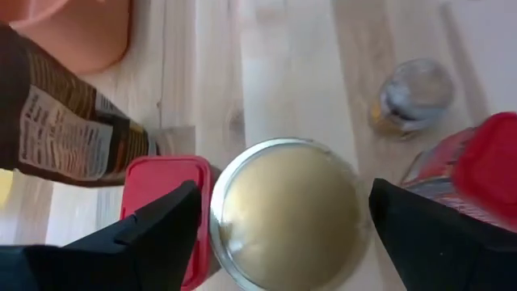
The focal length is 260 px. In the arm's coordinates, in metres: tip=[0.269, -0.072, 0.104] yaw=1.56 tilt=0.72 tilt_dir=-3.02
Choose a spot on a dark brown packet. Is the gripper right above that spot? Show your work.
Dark brown packet: pixel (73, 142)
Spot straight below the gripper: (285, 193)
Gap right in the picture ~ -0.127 m
Gap up in the picture ~ 0.039 m
Picture right, in the arm's axes = (cos(yaw), sin(yaw)) = (cos(1.56), sin(1.56)) = (0.011, 1.000)
Picture up, in the arm's axes = (-sin(yaw), cos(yaw)) = (-1.000, 0.011)
Move = gap right * picture right + gap up * picture up = -0.127 * (0.011, 1.000) + 0.039 * (-1.000, 0.011) = (-0.040, -0.127) m
New position = tip + move = (0.269, -0.072) + (-0.040, -0.127) = (0.229, -0.199) m
Length of the move = sqrt((-0.040)**2 + (-0.127)**2) = 0.133 m
Lined up (within 0.02 m)? 0.133 >= 0.02, so no
